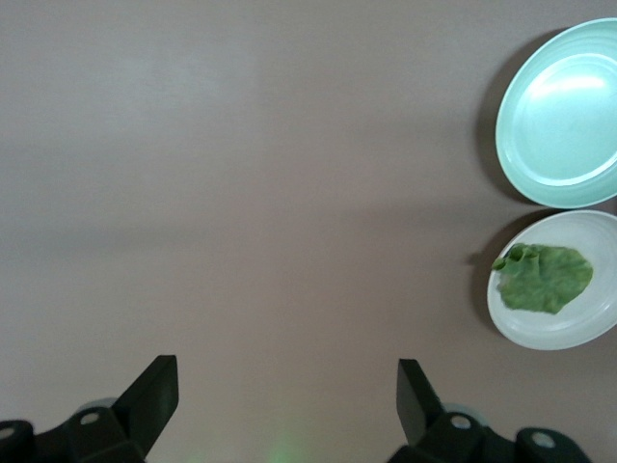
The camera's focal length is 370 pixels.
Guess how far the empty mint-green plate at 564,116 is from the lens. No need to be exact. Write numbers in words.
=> seventeen inches
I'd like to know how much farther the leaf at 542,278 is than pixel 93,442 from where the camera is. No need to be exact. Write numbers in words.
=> fifteen inches
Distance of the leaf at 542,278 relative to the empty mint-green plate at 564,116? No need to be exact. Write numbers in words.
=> eight inches
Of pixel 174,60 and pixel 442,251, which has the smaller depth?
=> pixel 174,60
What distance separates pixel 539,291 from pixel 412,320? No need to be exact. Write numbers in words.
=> seven inches
